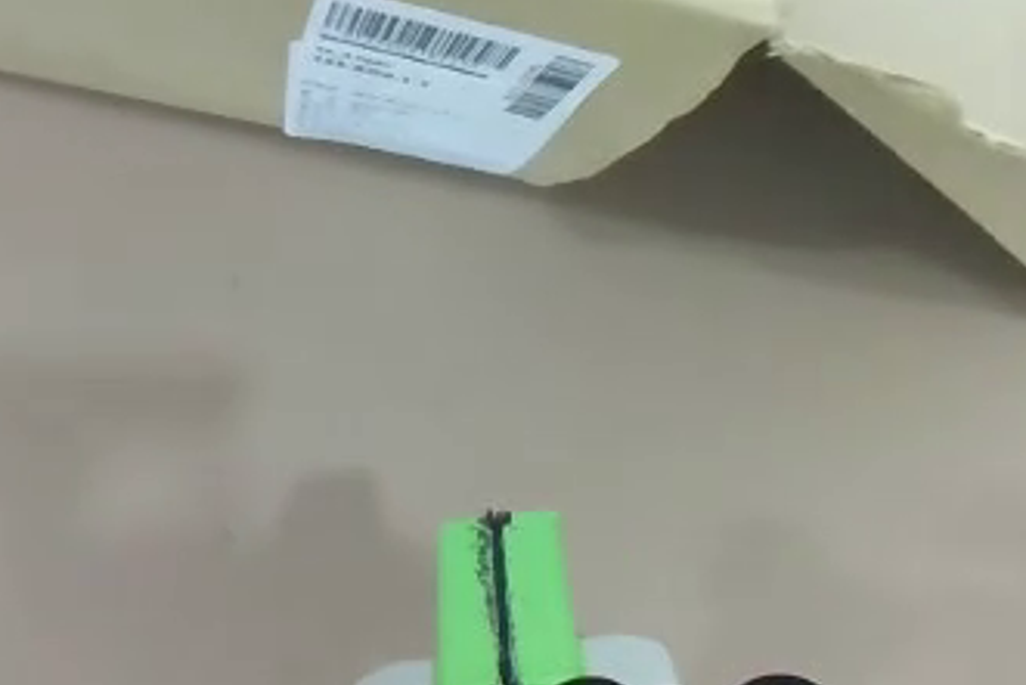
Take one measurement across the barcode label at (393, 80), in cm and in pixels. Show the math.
Physical span: about 5.3 cm
Opposite edges: (290, 54), (573, 125)
Apparent span = sqrt((573 - 290)^2 + (125 - 54)^2) = 292 px
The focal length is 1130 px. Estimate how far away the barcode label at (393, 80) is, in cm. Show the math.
Distance = focal length * physical span / apparent span = 1130 * 5.3 / 292 = 20.5 cm
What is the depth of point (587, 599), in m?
0.258
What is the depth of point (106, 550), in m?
0.237
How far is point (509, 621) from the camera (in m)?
0.124
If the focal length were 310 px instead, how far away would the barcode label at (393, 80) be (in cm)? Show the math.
Distance = focal length * physical span / apparent span = 310 * 5.3 / 292 = 5.6 cm
